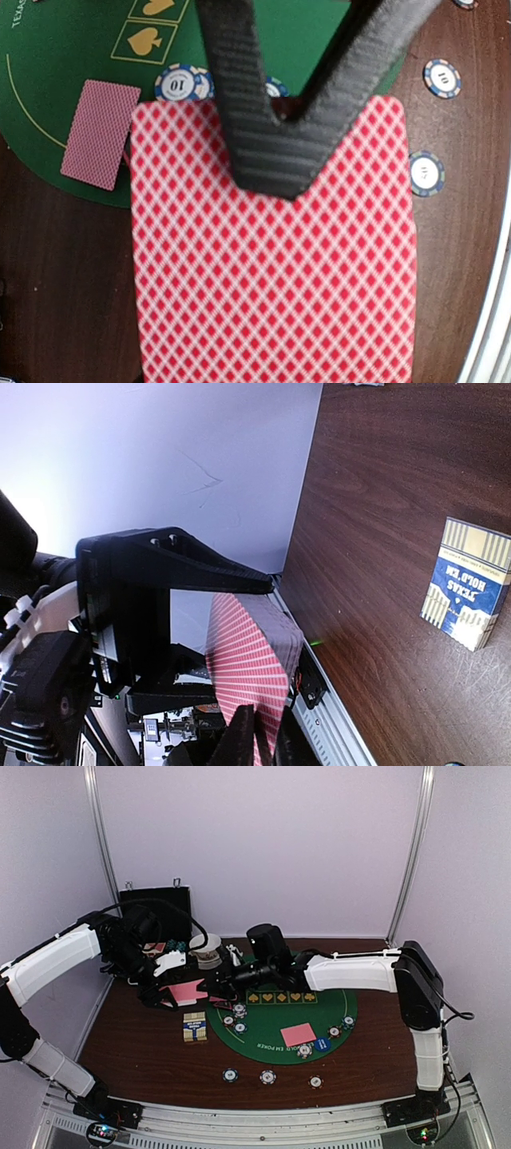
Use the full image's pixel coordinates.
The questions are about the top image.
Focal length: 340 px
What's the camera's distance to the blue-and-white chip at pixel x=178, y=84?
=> Roughly 26.5 centimetres.
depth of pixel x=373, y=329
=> Roughly 6.5 centimetres.
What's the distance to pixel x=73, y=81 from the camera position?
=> Roughly 28.3 centimetres.
